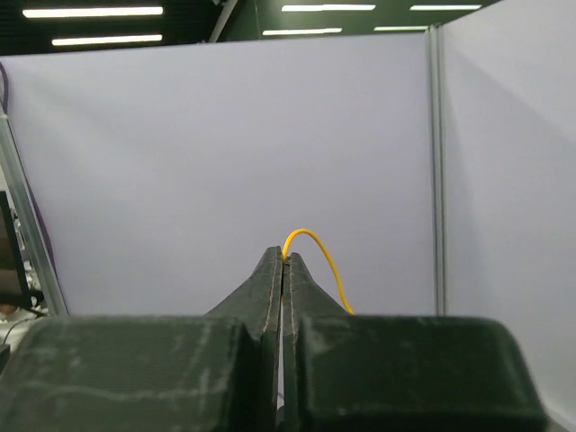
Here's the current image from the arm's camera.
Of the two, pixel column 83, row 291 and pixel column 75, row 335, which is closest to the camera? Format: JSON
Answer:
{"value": "pixel column 75, row 335"}
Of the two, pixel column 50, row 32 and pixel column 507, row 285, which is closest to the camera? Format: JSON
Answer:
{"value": "pixel column 507, row 285"}
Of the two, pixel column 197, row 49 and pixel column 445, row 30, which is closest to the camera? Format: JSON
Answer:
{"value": "pixel column 197, row 49"}
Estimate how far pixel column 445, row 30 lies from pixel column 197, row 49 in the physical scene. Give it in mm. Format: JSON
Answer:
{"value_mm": 624}
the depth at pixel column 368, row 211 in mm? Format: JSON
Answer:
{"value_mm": 981}
